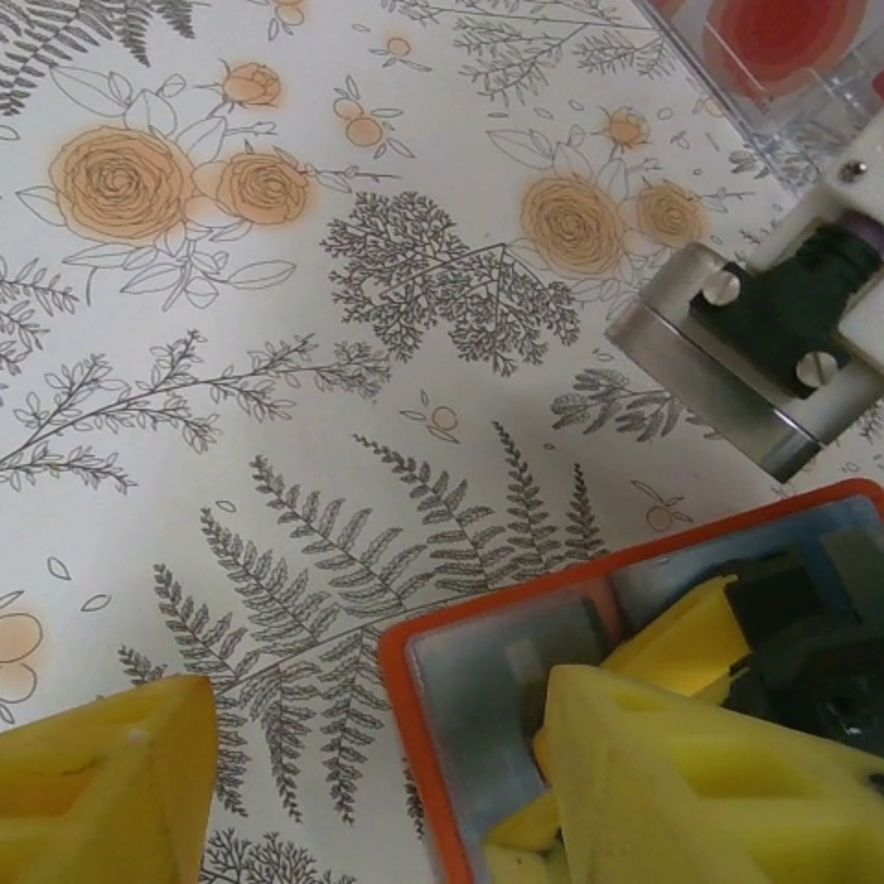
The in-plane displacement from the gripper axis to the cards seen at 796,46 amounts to 15.9cm right and 9.0cm up.
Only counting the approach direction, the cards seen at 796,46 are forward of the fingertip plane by 23.9cm.
